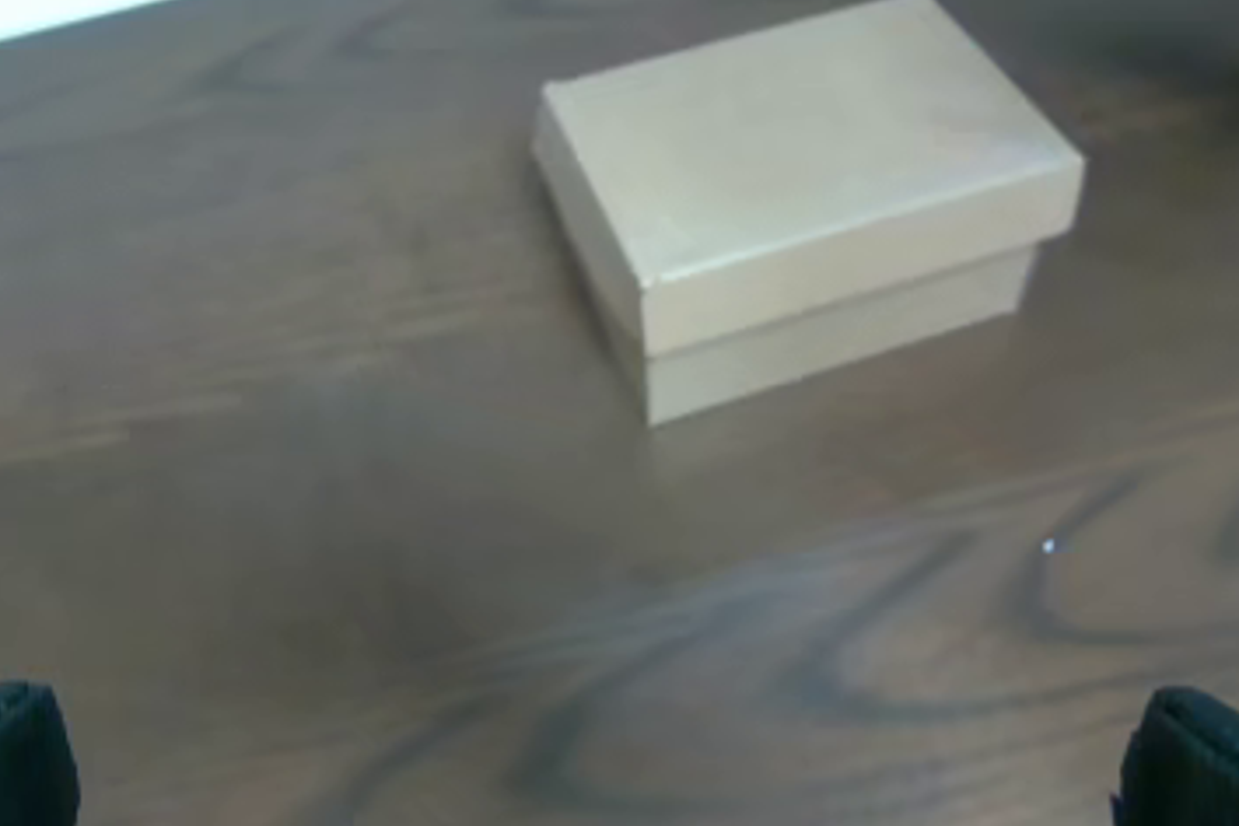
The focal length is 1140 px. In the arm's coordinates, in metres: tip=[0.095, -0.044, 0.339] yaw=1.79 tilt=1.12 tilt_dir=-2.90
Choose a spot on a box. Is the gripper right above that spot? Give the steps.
Box: at (813, 183)
Where the gripper would land: below the picture
Offset right in the picture ~ 0.080 m
Offset up in the picture ~ 0.310 m
Picture right, in the arm's axes = (cos(yaw), sin(yaw)) = (cos(1.79), sin(1.79)) = (-0.217, 0.976)
Picture up, in the arm's axes = (-sin(yaw), cos(yaw)) = (-0.976, -0.217)
Move = offset right * picture right + offset up * picture up = 0.080 * (-0.217, 0.976) + 0.310 * (-0.976, -0.217) = (-0.320, 0.011) m
New position = tip + move = (0.095, -0.044) + (-0.320, 0.011) = (-0.225, -0.033) m
Length of the move = sqrt((-0.320)**2 + 0.011**2) = 0.320 m
Lined up (within 0.02 m)? 0.320 >= 0.02, so no
